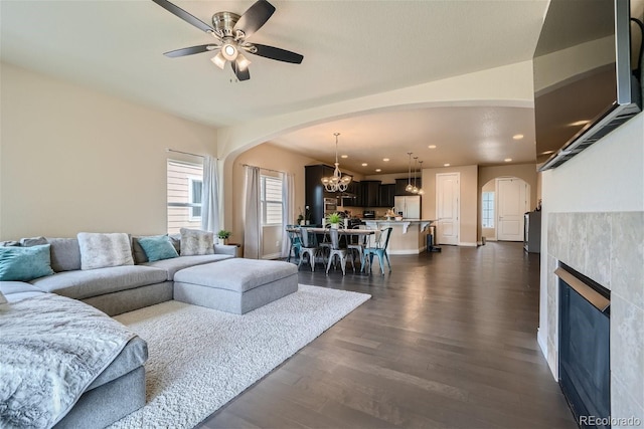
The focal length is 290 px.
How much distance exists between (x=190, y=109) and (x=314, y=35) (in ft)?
9.17

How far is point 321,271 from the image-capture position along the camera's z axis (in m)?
5.62

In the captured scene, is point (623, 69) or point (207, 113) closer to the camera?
point (623, 69)

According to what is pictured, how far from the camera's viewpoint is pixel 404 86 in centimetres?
375

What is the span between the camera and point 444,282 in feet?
15.3

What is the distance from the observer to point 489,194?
12.2m

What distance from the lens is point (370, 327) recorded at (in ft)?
9.36

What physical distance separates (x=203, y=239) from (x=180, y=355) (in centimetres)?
268

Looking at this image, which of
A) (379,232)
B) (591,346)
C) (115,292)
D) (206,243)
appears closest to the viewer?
(591,346)

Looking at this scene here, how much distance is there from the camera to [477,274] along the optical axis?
17.3ft

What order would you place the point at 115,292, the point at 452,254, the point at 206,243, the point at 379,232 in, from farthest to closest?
the point at 452,254, the point at 379,232, the point at 206,243, the point at 115,292

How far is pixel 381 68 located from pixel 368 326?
9.22 ft

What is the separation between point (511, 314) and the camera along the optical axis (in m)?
3.18

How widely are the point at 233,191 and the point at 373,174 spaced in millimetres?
7264

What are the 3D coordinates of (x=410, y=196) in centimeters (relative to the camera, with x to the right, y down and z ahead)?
(335, -69, 1094)

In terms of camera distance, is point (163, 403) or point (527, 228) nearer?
point (163, 403)

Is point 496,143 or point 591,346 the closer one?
point 591,346

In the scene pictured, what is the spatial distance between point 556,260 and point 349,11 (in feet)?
8.14

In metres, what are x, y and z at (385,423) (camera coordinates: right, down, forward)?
(0.34, 1.12, 1.54)

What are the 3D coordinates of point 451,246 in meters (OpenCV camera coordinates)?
(4.45, 1.11, 9.91)

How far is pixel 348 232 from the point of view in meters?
5.50

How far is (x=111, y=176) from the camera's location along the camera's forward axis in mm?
4102

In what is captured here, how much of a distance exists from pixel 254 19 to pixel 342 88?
6.26ft
